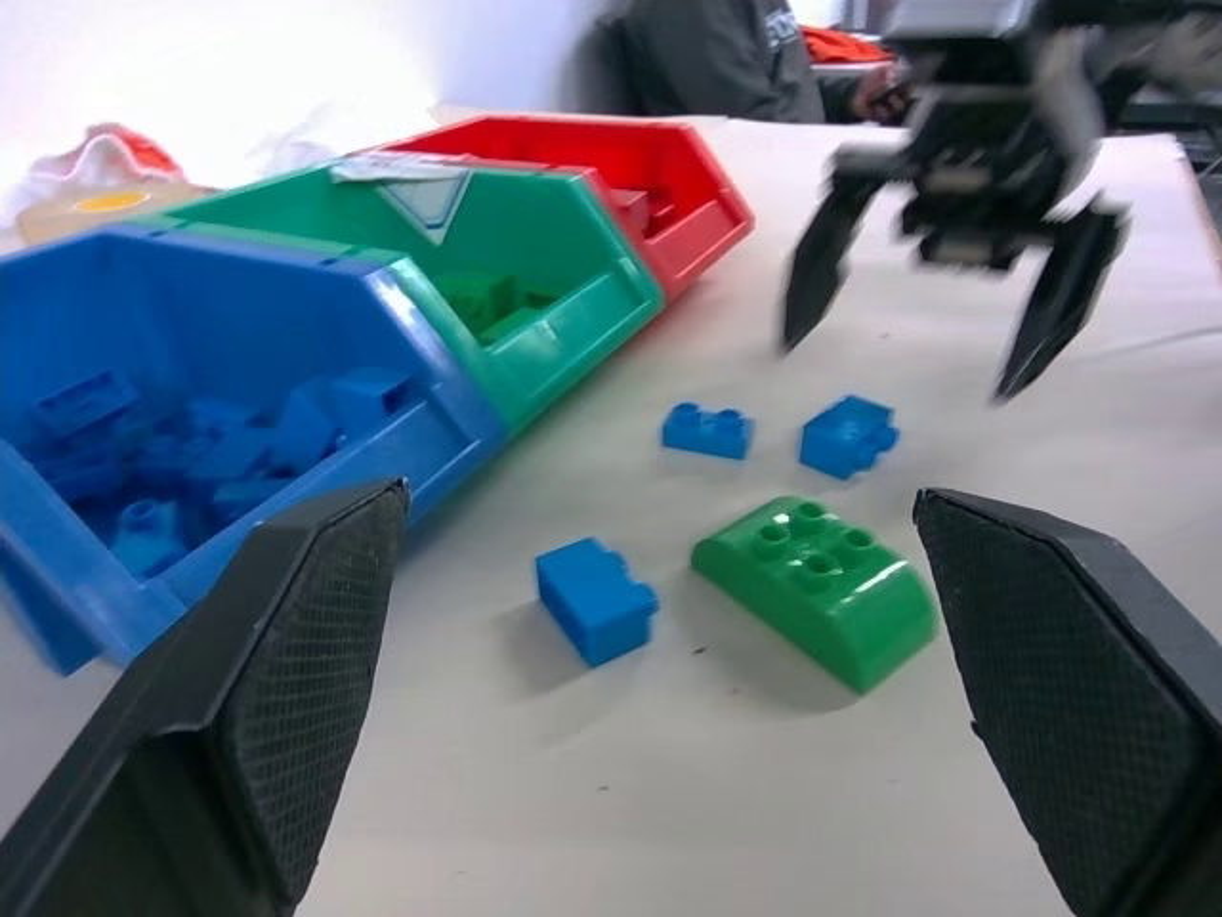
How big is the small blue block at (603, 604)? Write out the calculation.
Physical span: about 3.4 cm
Edges: (564, 547), (634, 649)
Span in the image = sqrt((634 - 564)^2 + (649 - 547)^2) = 124 px
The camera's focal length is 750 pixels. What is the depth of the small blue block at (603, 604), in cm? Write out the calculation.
Distance from the camera = focal length * physical span / span in the image = 750 * 3.4 / 124 = 20.6 cm
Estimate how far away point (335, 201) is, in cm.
34.4
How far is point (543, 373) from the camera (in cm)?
25.4
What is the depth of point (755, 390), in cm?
30.4
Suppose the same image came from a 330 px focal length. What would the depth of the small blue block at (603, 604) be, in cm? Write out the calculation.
Distance from the camera = focal length * physical span / span in the image = 330 * 3.4 / 124 = 9.0 cm
